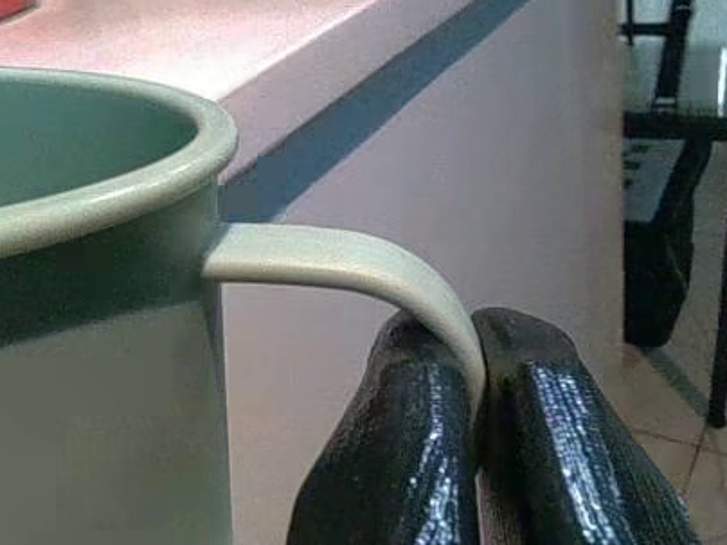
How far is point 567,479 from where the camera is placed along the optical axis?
2.42 inches

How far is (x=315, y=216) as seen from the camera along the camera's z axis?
1.350 feet

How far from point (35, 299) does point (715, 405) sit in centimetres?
115.9

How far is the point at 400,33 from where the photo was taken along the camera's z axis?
0.418 m

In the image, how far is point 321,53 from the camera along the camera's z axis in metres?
0.366

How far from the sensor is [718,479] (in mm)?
1009

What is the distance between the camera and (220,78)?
340 mm

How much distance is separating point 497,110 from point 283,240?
1.662ft

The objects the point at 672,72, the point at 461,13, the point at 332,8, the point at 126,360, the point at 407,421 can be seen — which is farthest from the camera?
the point at 672,72

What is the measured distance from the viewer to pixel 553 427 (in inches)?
2.61

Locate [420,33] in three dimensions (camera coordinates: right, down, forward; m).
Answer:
(0.033, -0.141, 0.433)

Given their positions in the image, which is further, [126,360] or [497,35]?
[497,35]

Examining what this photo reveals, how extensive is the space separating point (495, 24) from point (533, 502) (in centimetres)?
53.0

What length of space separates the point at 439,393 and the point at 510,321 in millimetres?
22

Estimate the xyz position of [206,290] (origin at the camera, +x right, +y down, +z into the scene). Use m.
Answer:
(-0.021, 0.002, 0.098)

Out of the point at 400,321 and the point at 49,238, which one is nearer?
the point at 49,238

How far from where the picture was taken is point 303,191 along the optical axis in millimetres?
397

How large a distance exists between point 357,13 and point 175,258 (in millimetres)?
325

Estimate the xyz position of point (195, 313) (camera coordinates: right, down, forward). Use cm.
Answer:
(-2.2, 0.5, 9.7)

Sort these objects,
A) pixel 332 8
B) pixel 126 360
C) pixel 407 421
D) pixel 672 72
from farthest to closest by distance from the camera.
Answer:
pixel 672 72
pixel 332 8
pixel 126 360
pixel 407 421

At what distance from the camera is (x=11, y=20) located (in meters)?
0.587

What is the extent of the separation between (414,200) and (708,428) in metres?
0.814
